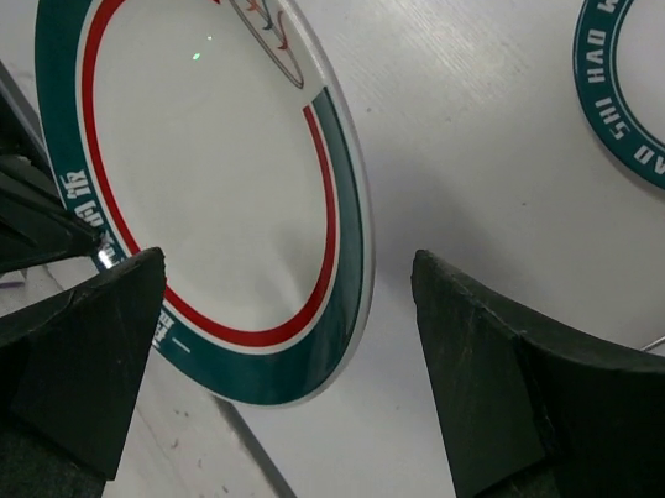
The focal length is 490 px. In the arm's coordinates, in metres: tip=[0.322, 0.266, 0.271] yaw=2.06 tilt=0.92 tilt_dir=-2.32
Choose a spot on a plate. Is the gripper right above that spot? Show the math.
Plate: at (633, 35)
Where the gripper would land: (309, 252)
Error right in the picture ≈ 0.134 m
Error up in the picture ≈ 0.124 m
Picture right, in the arm's axes = (cos(yaw), sin(yaw)) = (cos(2.06), sin(2.06)) = (-0.470, 0.883)
Picture up, in the arm's axes = (-sin(yaw), cos(yaw)) = (-0.883, -0.470)
Move = error right × picture right + error up × picture up = 0.134 × (-0.470, 0.883) + 0.124 × (-0.883, -0.470) = (-0.172, 0.060) m
Target = tip + move = (0.322, 0.266) + (-0.172, 0.060) = (0.150, 0.326) m
Distance to move = √((-0.172)² + 0.060²) = 0.182 m
Lined up (within 0.02 m)? 0.182 ≥ 0.02, so no
